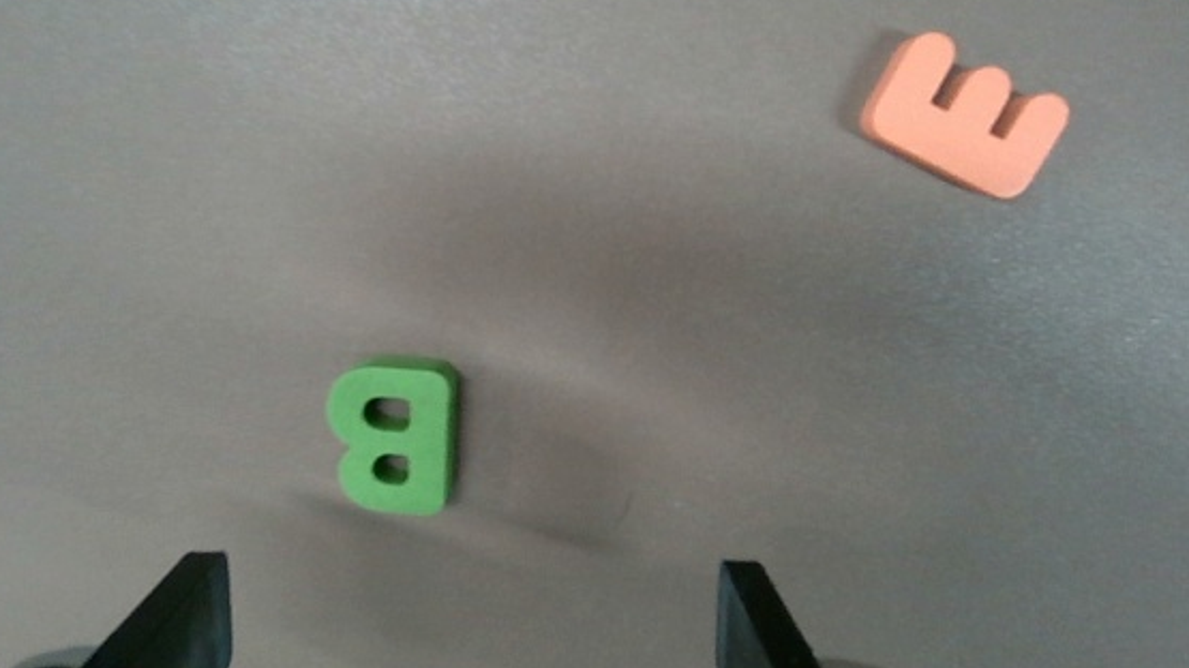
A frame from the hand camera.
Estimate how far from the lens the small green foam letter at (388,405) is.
172 millimetres from the camera.
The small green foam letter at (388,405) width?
About 24 millimetres.
